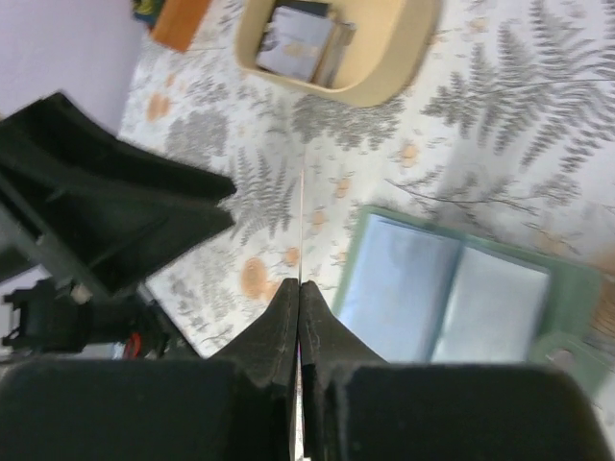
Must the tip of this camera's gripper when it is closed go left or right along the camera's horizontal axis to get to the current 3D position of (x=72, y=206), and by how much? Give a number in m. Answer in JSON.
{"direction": "left", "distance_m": 0.117}

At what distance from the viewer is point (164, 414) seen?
0.03 meters

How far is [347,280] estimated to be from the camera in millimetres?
317

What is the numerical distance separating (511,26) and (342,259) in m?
0.19

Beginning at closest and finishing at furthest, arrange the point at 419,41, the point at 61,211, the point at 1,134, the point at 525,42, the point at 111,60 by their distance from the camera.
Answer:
the point at 1,134
the point at 61,211
the point at 525,42
the point at 419,41
the point at 111,60

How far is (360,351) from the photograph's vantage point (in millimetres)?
81

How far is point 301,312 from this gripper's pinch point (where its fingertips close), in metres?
0.04

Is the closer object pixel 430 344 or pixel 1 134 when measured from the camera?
pixel 1 134

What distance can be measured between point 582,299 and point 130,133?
25.87 inches

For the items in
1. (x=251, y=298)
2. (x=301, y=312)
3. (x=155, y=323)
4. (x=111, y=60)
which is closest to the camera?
(x=301, y=312)

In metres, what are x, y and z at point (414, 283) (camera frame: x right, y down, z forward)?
(0.070, 0.035, 0.270)

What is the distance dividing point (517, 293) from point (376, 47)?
0.678ft

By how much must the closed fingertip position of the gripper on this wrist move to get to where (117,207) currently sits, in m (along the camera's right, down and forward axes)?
(-0.096, -0.032, 0.066)

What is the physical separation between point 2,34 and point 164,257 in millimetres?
602

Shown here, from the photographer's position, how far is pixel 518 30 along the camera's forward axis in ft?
0.81

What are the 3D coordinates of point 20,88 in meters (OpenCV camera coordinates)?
(-0.446, -0.220, 0.636)

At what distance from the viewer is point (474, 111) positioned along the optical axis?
10.30 inches

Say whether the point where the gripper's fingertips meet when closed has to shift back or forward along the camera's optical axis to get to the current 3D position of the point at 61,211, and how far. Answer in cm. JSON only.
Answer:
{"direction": "forward", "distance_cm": 5.8}

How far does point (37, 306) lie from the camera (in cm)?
46.1

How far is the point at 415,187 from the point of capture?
0.935ft

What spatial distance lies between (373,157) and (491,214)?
10.1cm

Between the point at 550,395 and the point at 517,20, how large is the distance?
0.28 metres

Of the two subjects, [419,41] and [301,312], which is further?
[419,41]

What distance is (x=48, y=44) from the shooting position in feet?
2.09

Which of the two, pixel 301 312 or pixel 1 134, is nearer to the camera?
pixel 301 312

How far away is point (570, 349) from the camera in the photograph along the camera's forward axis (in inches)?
8.18

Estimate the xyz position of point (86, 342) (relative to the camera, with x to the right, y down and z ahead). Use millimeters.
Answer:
(-273, 139, 506)
